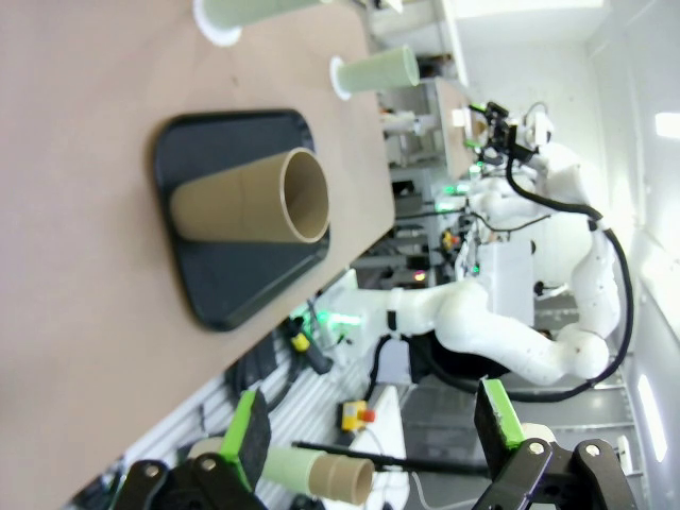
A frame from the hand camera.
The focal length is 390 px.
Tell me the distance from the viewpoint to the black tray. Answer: 19.1 inches
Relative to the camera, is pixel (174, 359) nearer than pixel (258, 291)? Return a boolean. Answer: true
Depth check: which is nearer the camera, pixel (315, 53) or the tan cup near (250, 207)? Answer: the tan cup near (250, 207)
